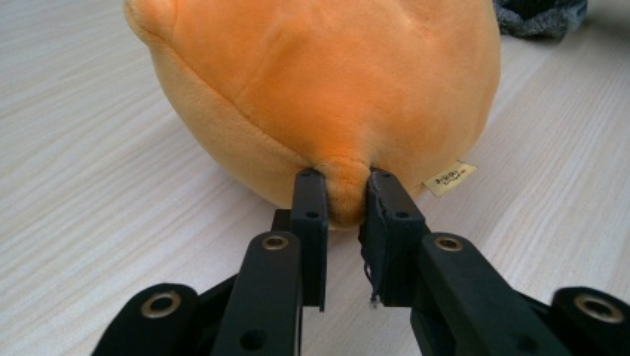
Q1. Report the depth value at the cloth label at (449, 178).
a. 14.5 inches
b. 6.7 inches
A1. b

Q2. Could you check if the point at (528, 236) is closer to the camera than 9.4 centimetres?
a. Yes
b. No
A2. b

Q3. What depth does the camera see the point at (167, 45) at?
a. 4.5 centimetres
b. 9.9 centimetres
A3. b

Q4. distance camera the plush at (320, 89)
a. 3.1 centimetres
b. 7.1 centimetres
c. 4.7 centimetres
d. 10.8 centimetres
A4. d

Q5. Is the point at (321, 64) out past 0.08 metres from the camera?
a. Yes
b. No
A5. a

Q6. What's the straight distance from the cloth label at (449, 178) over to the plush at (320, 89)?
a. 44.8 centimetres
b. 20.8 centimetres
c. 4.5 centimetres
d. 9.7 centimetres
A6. d

